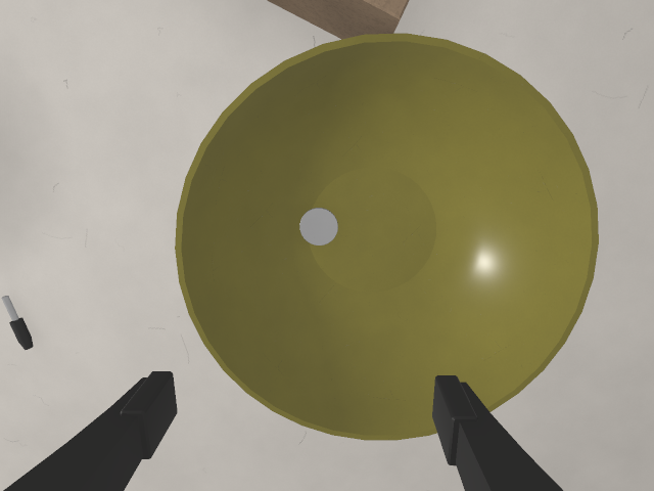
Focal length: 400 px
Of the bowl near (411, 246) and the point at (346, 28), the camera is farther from the bowl near (411, 246).
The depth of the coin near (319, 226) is 9.7 inches.
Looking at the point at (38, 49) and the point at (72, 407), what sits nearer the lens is the point at (38, 49).
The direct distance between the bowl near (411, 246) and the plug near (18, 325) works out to 10.6 inches.
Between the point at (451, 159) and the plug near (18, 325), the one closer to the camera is the point at (451, 159).
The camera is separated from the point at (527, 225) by 8.4 inches.
